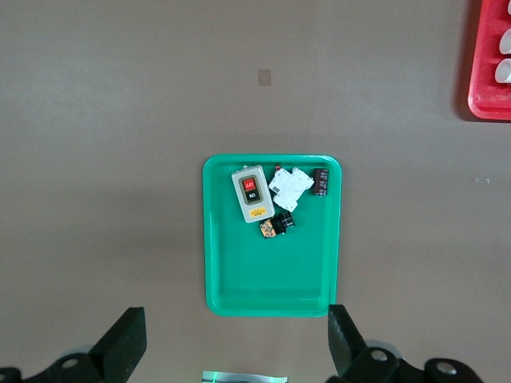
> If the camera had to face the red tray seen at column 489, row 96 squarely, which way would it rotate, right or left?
right
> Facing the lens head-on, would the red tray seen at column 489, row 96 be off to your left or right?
left
